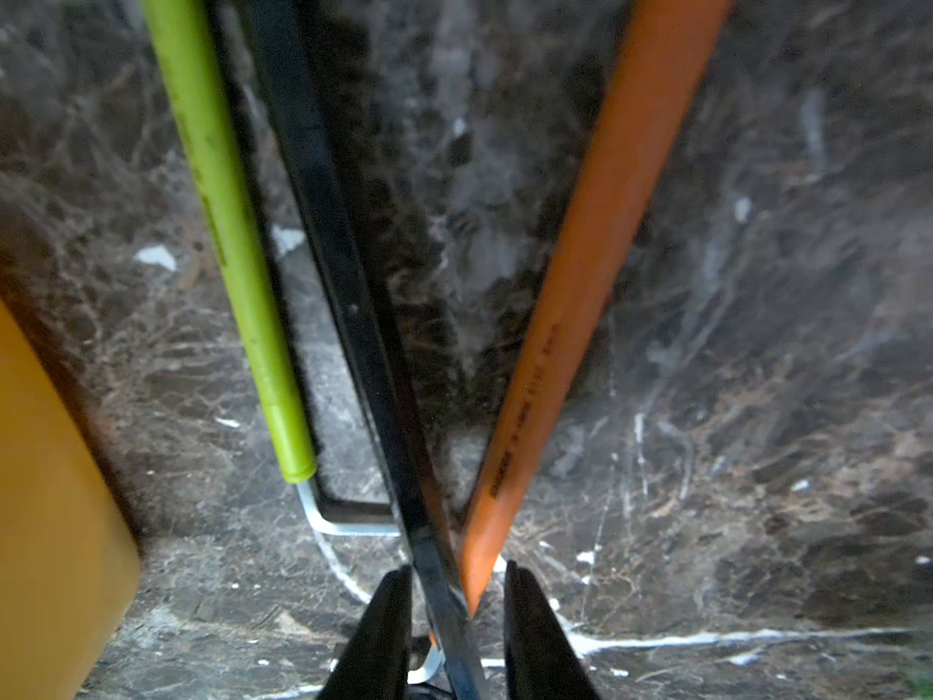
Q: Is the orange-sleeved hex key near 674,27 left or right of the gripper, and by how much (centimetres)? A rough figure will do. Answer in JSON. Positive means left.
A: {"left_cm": -3}
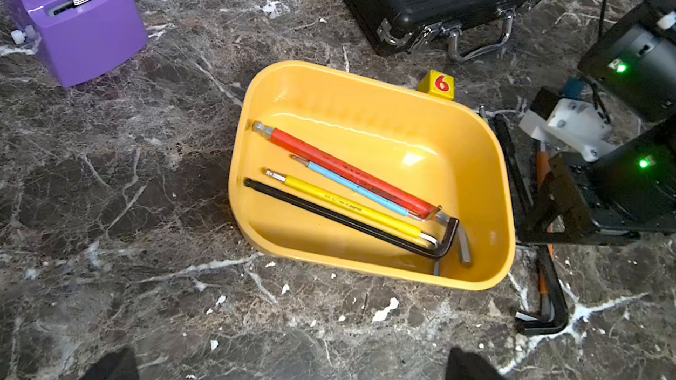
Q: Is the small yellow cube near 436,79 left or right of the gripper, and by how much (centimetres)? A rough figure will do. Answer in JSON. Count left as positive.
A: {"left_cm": -15}
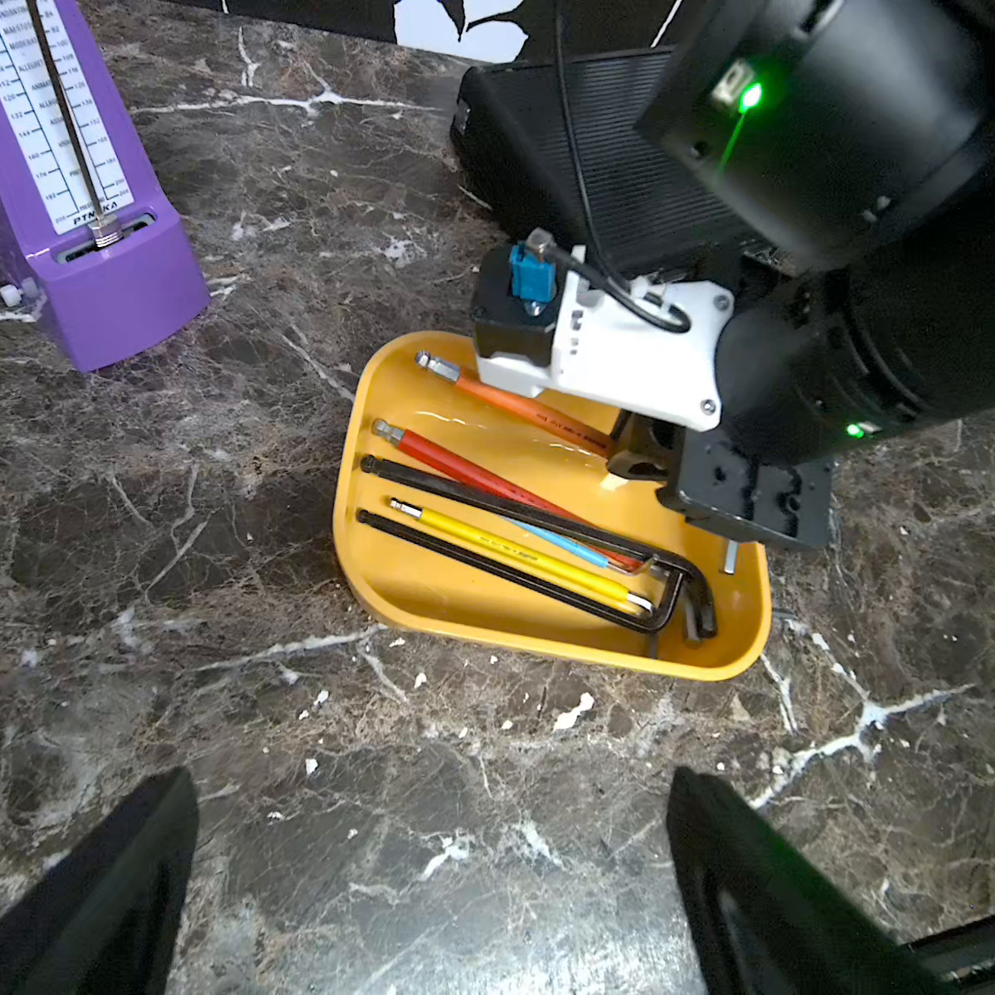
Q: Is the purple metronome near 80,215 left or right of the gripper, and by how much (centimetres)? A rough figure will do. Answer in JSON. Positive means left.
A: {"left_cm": 18}
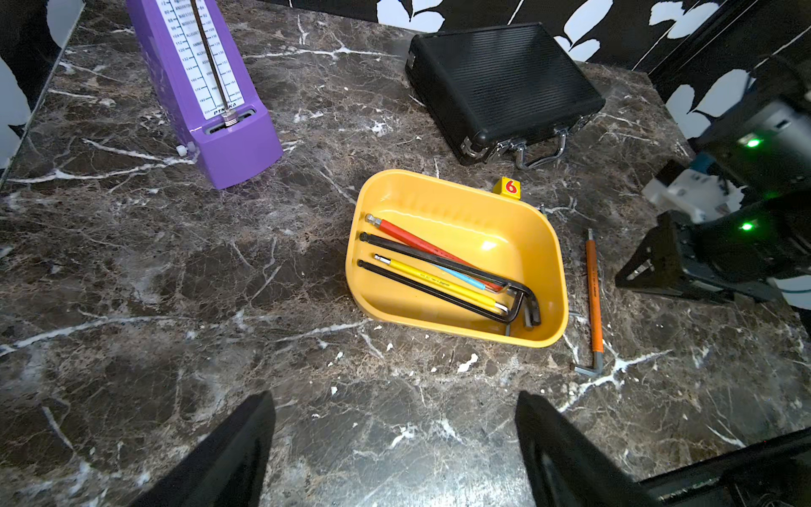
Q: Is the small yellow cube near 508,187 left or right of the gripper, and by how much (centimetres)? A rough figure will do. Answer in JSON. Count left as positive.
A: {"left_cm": -15}
